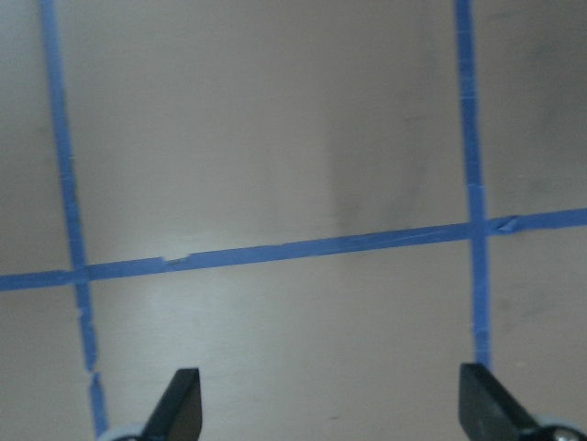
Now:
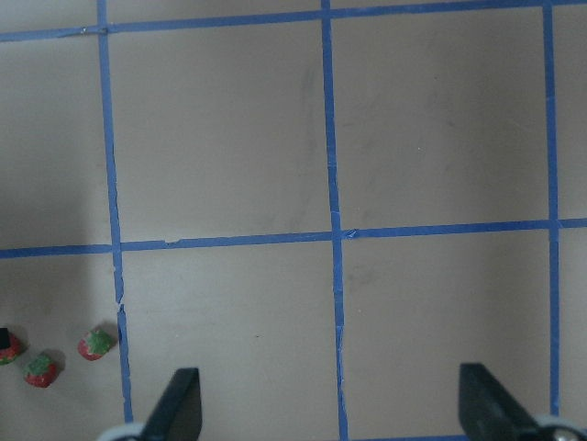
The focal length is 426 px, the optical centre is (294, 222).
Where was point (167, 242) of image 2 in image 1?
[168, 260]
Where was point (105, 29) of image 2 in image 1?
out of view
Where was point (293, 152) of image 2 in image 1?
[389, 77]
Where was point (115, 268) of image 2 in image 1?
[79, 312]
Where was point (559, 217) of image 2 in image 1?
out of view
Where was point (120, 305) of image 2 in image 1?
[93, 375]
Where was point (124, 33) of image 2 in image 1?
out of view
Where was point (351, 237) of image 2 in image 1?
[507, 231]
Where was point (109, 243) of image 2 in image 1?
[67, 267]
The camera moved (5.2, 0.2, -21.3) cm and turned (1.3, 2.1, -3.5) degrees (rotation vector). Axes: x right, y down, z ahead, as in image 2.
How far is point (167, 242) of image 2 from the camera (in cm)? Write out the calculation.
In image 1: (168, 260)
Lens distortion: small
With the camera's turn undone = (168, 260) rotated by (-1.3, -2.1, 3.5) degrees = (148, 262)
Shift in y = 262 - 242 = 20 px
Pixels from centre = 262 - 222 = 40 px
Depth = (focal length * move down - pixels from centre * move ahead) / shift = (426 * 0.2 - 40 * (-21.3)) / 20 = (85.2 - (-852)) / 20 = 937.2 / 20 = 46.9 cm
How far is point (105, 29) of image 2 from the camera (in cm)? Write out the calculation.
In image 1: out of view, so can't triangulate
Estimated depth: about 45.6 cm
